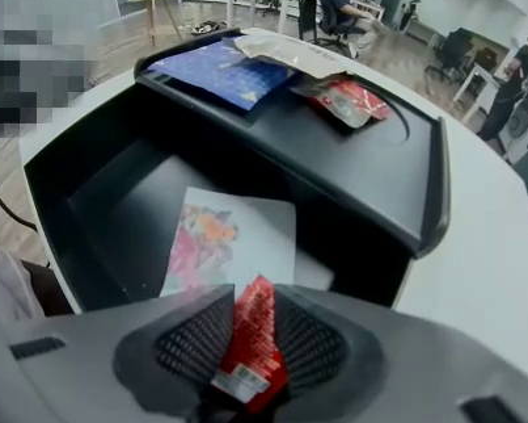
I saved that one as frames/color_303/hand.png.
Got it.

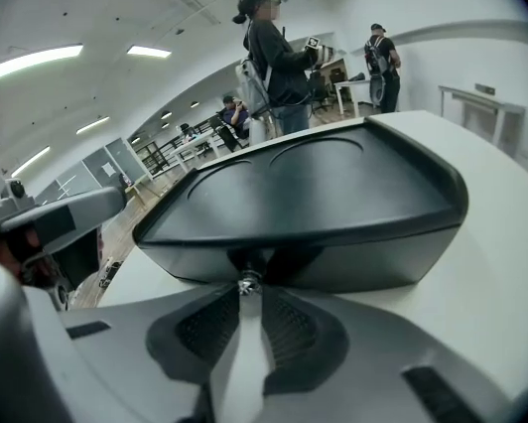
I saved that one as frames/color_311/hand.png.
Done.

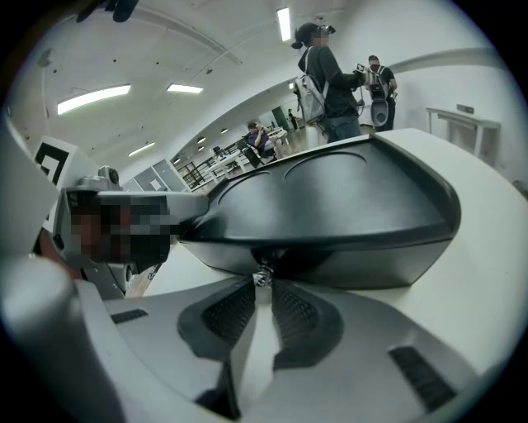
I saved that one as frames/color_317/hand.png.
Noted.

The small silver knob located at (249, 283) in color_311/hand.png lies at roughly 10.3 centimetres from the camera.
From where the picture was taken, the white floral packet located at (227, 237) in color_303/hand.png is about 13.3 centimetres away.
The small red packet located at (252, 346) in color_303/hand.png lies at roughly 10.8 centimetres from the camera.
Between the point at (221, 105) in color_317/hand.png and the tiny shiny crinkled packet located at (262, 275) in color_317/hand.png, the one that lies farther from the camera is the point at (221, 105) in color_317/hand.png.
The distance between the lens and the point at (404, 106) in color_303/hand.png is 14.4 centimetres.
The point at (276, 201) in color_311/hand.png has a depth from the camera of 9.9 centimetres.
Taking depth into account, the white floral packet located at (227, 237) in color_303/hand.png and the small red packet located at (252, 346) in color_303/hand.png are 7.0 centimetres apart.
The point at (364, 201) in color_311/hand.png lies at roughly 7.2 centimetres from the camera.
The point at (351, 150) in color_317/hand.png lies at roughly 12.4 centimetres from the camera.
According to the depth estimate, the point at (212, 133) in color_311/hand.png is 201.3 centimetres from the camera.
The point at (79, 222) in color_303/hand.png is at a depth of 12.8 centimetres.
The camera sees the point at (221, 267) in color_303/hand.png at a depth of 12.5 centimetres.
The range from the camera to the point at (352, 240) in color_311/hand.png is 6.5 centimetres.
